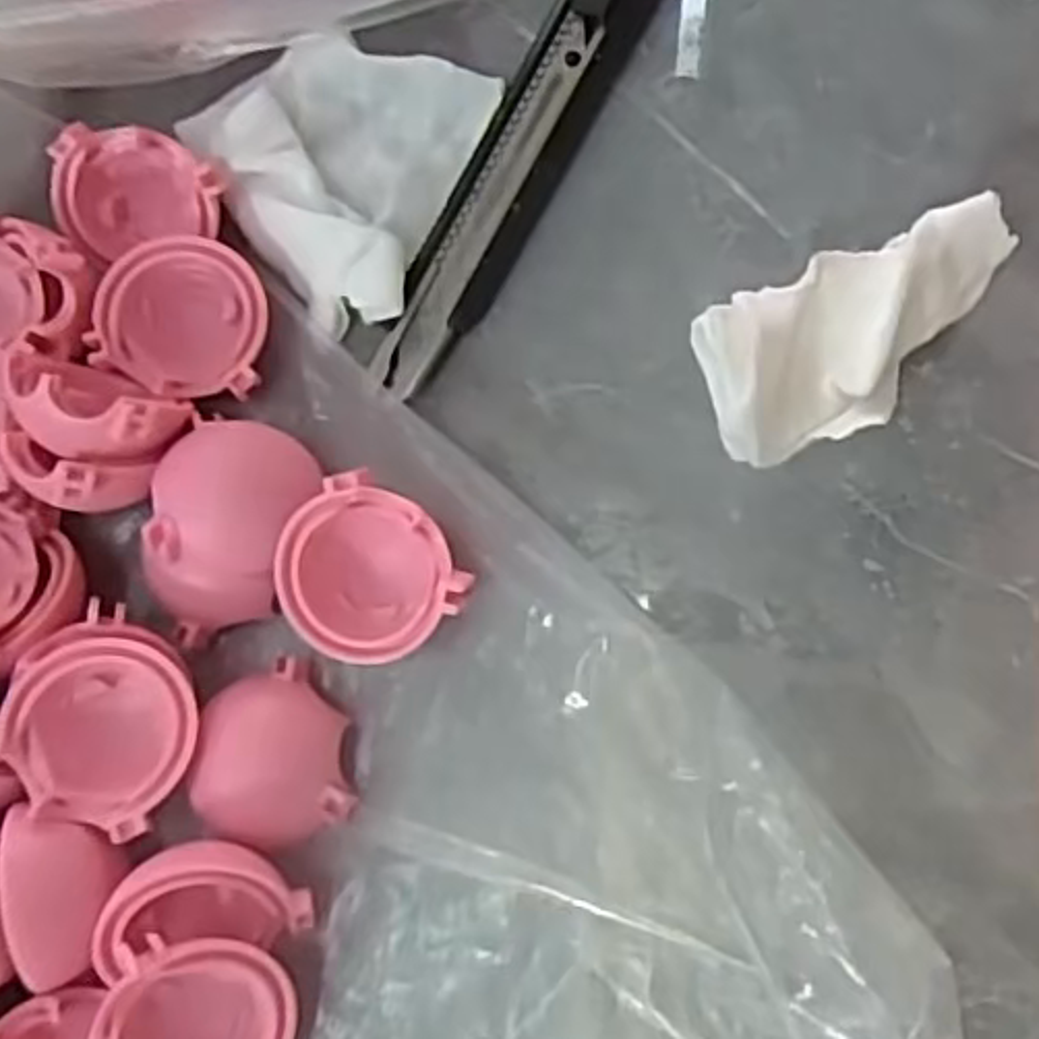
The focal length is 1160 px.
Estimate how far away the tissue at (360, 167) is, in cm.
21.9
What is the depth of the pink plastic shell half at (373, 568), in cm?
19.9
